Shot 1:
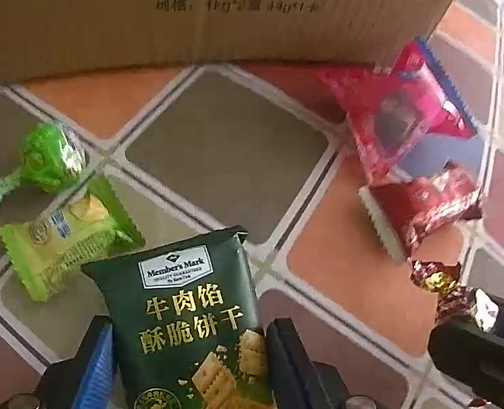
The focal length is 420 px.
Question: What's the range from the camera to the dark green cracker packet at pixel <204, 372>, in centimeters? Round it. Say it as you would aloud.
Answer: eleven centimetres

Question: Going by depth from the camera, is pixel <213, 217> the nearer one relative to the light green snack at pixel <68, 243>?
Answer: no

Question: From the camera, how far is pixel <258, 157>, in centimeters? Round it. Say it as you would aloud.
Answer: seventeen centimetres

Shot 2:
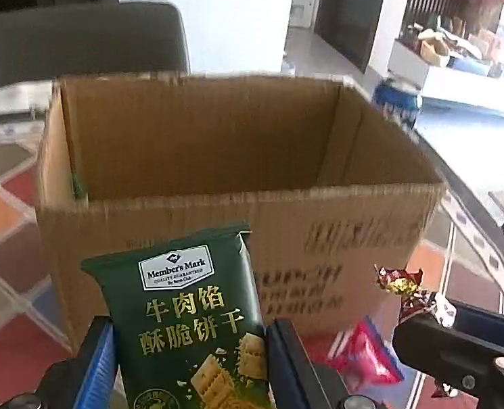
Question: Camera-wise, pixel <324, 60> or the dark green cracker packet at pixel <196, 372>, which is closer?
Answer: the dark green cracker packet at pixel <196, 372>

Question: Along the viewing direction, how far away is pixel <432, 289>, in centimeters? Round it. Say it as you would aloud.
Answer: thirty-seven centimetres

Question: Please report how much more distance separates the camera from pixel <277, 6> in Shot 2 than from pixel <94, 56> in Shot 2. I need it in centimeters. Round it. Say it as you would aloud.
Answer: seventy-four centimetres

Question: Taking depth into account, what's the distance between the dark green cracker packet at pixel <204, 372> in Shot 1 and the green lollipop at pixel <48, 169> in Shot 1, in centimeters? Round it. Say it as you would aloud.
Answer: eight centimetres

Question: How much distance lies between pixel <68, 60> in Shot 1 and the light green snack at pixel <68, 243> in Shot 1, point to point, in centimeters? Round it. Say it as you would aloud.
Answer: nine centimetres

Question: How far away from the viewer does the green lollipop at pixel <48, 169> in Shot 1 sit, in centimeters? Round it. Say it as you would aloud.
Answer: thirteen centimetres

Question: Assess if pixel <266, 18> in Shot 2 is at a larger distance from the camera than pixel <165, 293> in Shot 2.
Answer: yes

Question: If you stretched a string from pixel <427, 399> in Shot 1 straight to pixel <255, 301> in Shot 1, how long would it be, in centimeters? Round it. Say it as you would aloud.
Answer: eight centimetres

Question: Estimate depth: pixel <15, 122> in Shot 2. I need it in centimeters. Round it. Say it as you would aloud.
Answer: forty-eight centimetres

